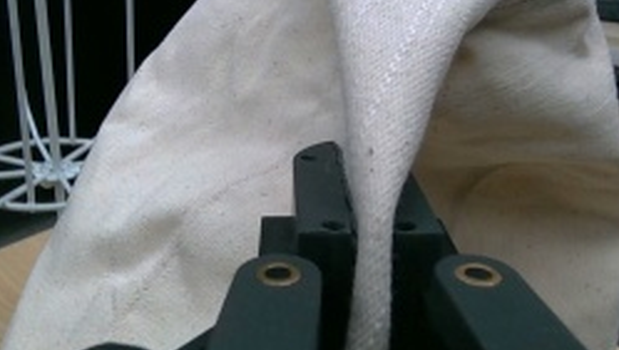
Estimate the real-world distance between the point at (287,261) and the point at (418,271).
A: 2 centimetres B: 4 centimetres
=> A
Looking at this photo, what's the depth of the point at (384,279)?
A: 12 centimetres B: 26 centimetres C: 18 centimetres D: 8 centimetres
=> D
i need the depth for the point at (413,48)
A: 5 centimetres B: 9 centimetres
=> B
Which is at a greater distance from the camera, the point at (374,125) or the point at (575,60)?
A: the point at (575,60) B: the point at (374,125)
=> A
